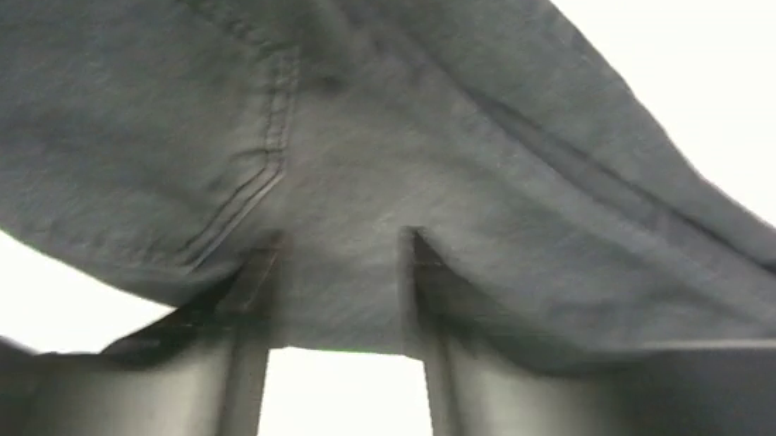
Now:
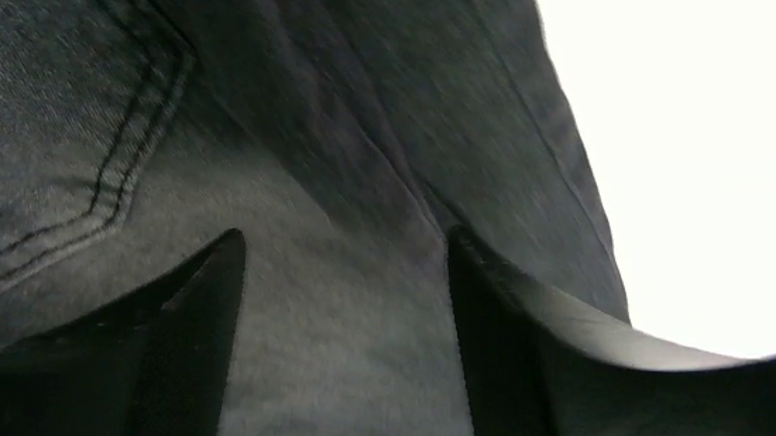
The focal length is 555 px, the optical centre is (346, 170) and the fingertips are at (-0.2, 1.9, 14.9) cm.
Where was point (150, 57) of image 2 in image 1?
[275, 56]
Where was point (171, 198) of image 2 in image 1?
[309, 144]
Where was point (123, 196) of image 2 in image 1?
[282, 152]
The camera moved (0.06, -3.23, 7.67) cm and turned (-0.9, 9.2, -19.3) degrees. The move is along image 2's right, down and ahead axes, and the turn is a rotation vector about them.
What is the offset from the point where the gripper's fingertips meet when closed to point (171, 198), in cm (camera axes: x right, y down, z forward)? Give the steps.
Same point in image 1: (309, 144)
Lens distortion: small
With the camera's turn undone = (309, 144) rotated by (0.9, -9.2, 19.3) degrees = (232, 109)
Shift in y = 109 − 198 = -89 px
Pixels from centre = 109 − 170 = -61 px
Depth = (focal length × move down − pixels from centre × move ahead) / shift = (555 × (-3.23) − (-61) × 7.67) / (-89) = (-1792.65 − (-467.87)) / (-89) = -1324.78 / (-89) = 14.9 cm
Right of the camera = (x − centre x) × depth / focal length = (171 − 346) × 14.9 / 555 = -4.7 cm
Down from the camera = (y − centre y) × depth / focal length = (198 − 170) × 14.9 / 555 = 0.8 cm
Offset = (right, down, depth) − fingertips = (-4.7, 0.8, 14.9) − (-0.2, 1.9, 14.9) = (-4.5, -1.1, 0.0) cm
Between the fingers? maybe
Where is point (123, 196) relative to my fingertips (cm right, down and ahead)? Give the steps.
Same point in image 1: (282, 152)
Lens distortion: small
With the camera's turn undone = (282, 152) rotated by (0.9, -9.2, 19.3) degrees = (202, 107)
Shift in y = 107 − 196 = -89 px
Pixels from centre = 107 − 170 = -63 px
Depth = (focal length × move down − pixels from centre × move ahead) / shift = (555 × (-3.23) − (-63) × 7.67) / (-89) = (-1792.65 − (-483.21)) / (-89) = -1309.44 / (-89) = 14.7 cm
Right of the camera = (x − centre x) × depth / focal length = (123 − 346) × 14.7 / 555 = -5.9 cm
Down from the camera = (y − centre y) × depth / focal length = (196 − 170) × 14.7 / 555 = 0.7 cm
Offset = (right, down, depth) − fingertips = (-5.9, 0.7, 14.7) − (-0.2, 1.9, 14.9) = (-5.7, -1.2, -0.2) cm
Between the fingers? no
